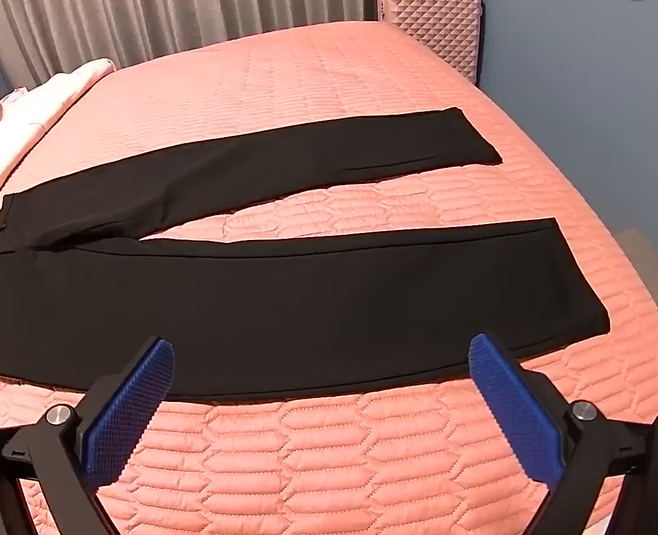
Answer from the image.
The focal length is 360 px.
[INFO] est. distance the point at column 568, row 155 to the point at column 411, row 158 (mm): 895
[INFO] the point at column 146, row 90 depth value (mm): 844
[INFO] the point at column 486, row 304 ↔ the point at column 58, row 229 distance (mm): 574
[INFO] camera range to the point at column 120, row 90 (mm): 897
